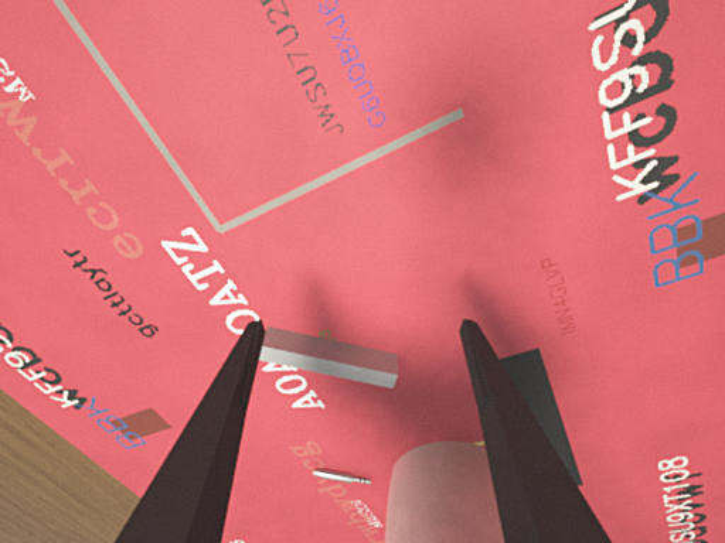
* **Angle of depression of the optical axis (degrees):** 61
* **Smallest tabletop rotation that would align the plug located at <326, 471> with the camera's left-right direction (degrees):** 11
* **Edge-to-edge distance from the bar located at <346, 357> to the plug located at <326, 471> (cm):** 10.7
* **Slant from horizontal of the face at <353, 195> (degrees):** 0
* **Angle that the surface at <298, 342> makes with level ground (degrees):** 90
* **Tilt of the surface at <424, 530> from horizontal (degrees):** 88
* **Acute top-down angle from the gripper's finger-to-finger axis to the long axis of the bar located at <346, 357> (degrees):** 13
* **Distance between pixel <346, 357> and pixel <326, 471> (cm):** 11.8
